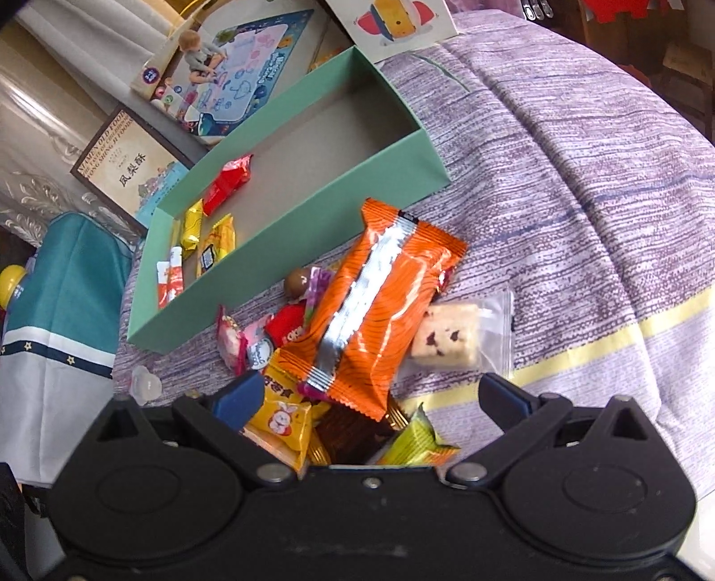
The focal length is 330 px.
The spot at column 452, row 253 is how far from the camera?
19.2 centimeters.
The spot at column 442, row 127 is how far from the camera?
27.1 centimeters.
The spot at column 616, row 88 is how far from the camera?
21.0 centimeters.
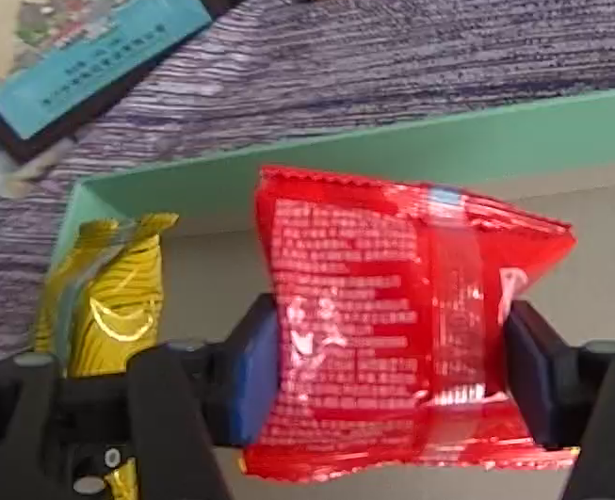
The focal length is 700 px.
The spot at column 61, row 93 is how far from the camera?
39.0 centimeters.
The spot at column 393, row 496 is how far from the camera?
22.5 centimeters.
The spot at column 252, row 275 is how far from the camera?
29.3 centimeters.
